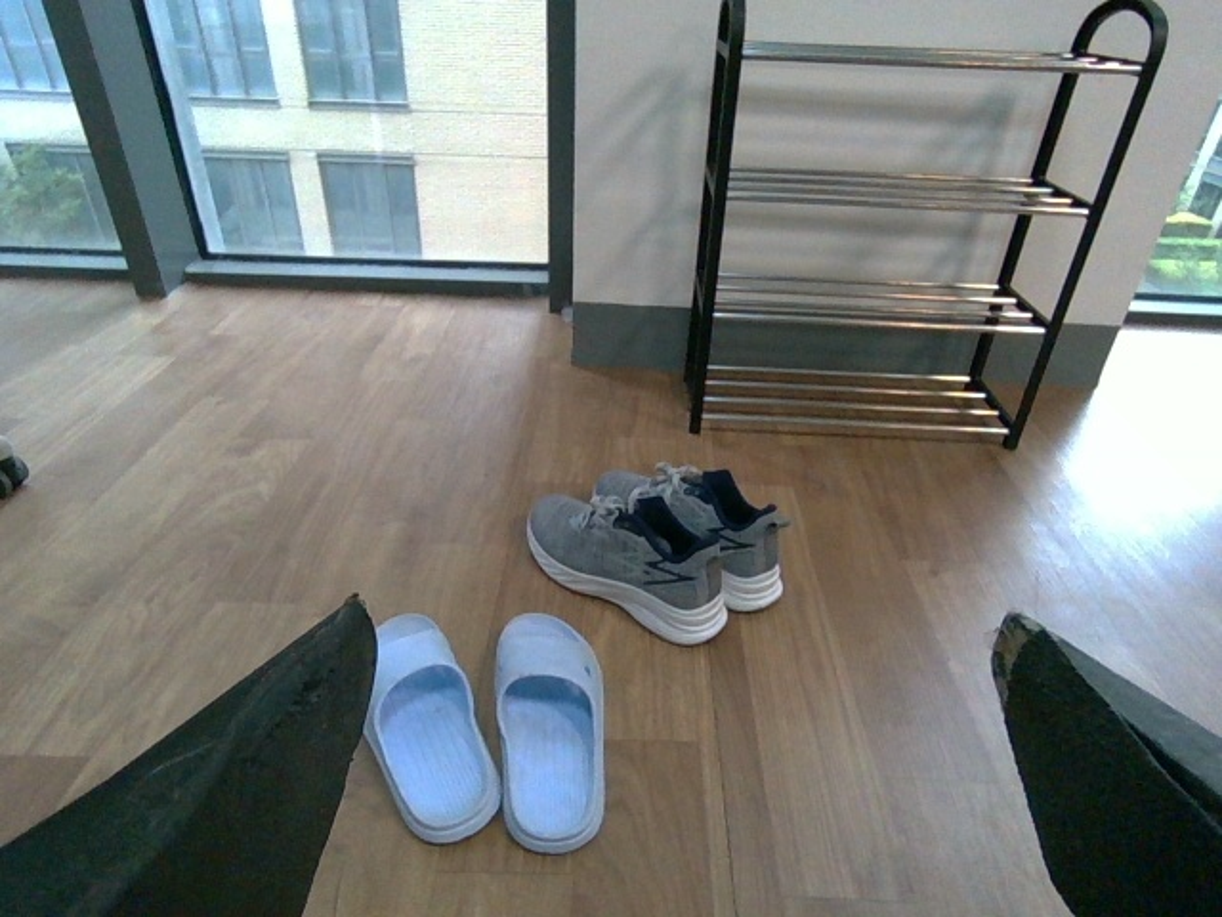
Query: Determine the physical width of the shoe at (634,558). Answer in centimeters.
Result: 12.0 cm
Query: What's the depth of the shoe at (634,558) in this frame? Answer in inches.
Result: 31.5 in
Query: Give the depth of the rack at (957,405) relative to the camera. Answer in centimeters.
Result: 124.8 cm
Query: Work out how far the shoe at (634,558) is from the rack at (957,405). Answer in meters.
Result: 0.732 m
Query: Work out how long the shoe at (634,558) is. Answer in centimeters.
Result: 24.2 cm
